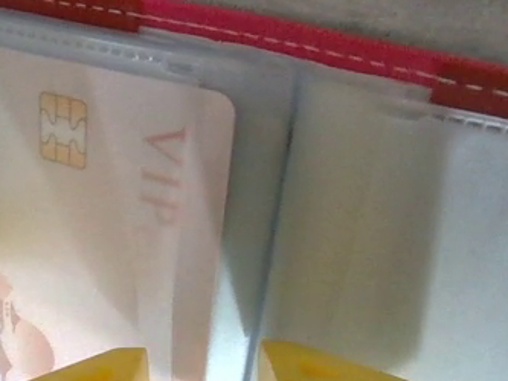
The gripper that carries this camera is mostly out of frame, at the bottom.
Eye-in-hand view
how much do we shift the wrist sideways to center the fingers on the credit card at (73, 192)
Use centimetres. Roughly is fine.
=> 2 left
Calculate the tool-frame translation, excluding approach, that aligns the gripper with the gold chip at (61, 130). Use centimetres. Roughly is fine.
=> 2 left; 3 up
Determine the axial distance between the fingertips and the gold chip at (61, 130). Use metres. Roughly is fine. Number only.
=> 0.02
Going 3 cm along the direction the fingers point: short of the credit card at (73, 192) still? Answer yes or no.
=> no
